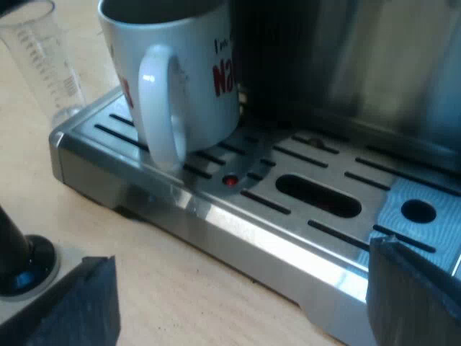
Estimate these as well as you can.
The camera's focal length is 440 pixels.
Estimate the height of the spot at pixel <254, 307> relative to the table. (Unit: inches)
Measured up from the table, the spot at pixel <254, 307> is at 0.0 inches.

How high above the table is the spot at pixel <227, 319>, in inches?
Relative to the table, the height of the spot at pixel <227, 319> is 0.0 inches.

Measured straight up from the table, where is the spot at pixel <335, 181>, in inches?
Relative to the table, the height of the spot at pixel <335, 181> is 2.2 inches.

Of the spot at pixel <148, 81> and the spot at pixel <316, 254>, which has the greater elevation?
The one that's higher is the spot at pixel <148, 81>.

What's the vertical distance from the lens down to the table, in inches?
The camera is 10.2 inches above the table.

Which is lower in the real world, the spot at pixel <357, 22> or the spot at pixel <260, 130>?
The one that's lower is the spot at pixel <260, 130>.

